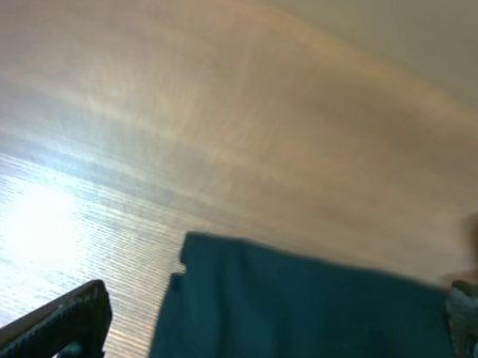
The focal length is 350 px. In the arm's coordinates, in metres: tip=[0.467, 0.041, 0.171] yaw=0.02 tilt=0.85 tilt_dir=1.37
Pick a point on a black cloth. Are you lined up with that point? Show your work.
Black cloth: at (264, 307)
Spot straight below the gripper: (219, 304)
Error right in the picture ≈ 0.035 m
Error up in the picture ≈ -0.001 m
Picture right, in the arm's axes = (cos(yaw), sin(yaw)) = (cos(0.02), sin(0.02)) = (1.000, 0.020)
Picture up, in the arm's axes = (-sin(yaw), cos(yaw)) = (-0.020, 1.000)
Move = error right * picture right + error up * picture up = 0.035 * (1.000, 0.020) + (-0.001) * (-0.020, 1.000) = (0.035, 0.000) m
Target = tip + move = (0.467, 0.041) + (0.035, 0.000) = (0.502, 0.041) m
Length of the move = sqrt(0.035^2 + 0.000^2) = 0.035 m
Lined up (within 0.02 m)? 0.035 >= 0.02, so no
